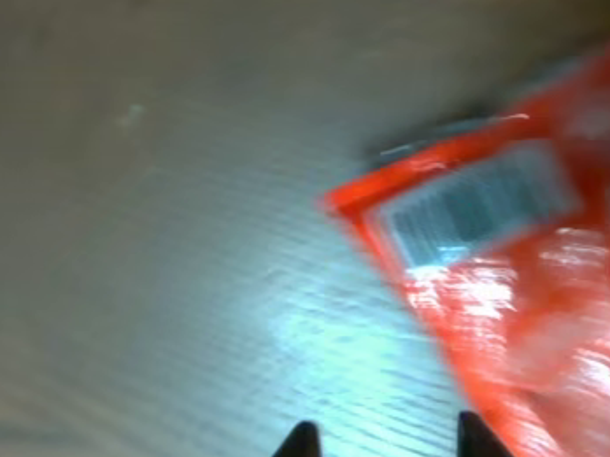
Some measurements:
- Depth reading at the spot at pixel (193, 254)? [centimeters] Tell me briefly.
- It's roughly 18.8 centimeters from the lens.
- please estimate depth for the spot at pixel (51, 352)
[centimeters] Tell me briefly.
- Around 21.7 centimeters.
- What depth does the camera see the spot at pixel (30, 109) at? [centimeters] Tell me briefly.
- That's 19.5 centimeters.
